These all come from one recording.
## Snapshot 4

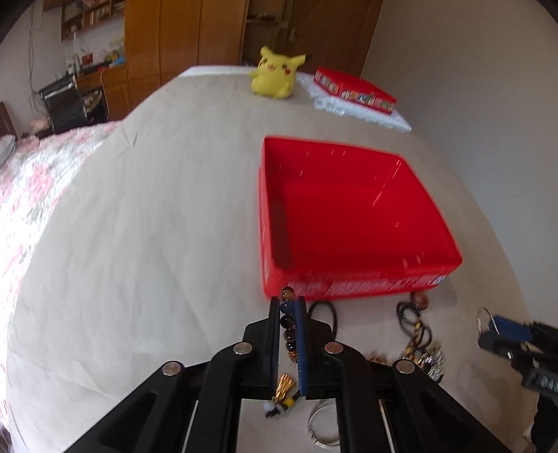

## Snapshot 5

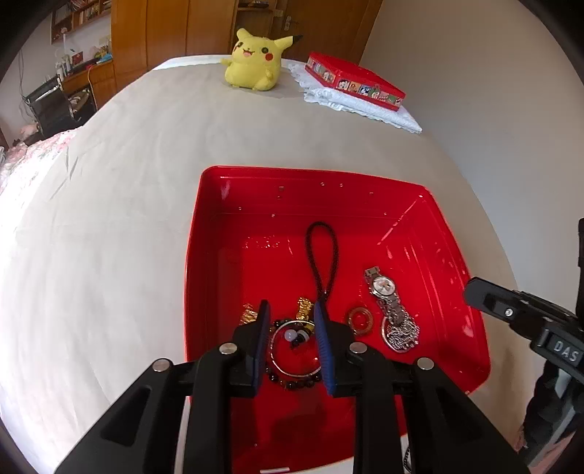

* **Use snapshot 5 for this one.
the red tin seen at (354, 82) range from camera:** 433 millimetres
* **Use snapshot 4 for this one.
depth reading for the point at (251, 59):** 1815 millimetres
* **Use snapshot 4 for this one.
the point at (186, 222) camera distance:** 284 millimetres
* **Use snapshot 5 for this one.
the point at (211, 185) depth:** 184 millimetres
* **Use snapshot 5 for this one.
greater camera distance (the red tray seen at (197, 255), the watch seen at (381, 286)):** the watch
